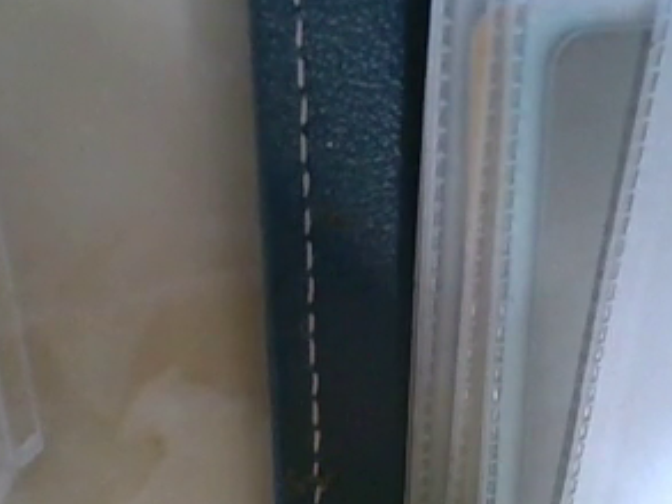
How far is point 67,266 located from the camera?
0.248 ft

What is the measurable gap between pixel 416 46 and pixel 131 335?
3.4cm

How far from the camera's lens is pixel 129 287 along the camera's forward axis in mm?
78

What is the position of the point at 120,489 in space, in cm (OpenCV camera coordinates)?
(-1.9, 2.1, 8.3)

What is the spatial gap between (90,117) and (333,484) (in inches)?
1.53

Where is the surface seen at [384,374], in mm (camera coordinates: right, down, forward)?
(4, 11, 81)

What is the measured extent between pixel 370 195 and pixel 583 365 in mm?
26

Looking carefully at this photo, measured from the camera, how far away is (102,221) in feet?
0.248

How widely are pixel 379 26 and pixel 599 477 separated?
49mm

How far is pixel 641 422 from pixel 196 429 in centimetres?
4.3

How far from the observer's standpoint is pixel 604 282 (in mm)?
80

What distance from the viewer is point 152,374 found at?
0.081 meters

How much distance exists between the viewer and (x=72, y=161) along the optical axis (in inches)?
2.89

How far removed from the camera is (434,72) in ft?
0.235

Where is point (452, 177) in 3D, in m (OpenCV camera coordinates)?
(0.010, -0.006, 0.075)

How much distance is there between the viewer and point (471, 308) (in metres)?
0.078

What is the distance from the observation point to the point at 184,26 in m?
0.073
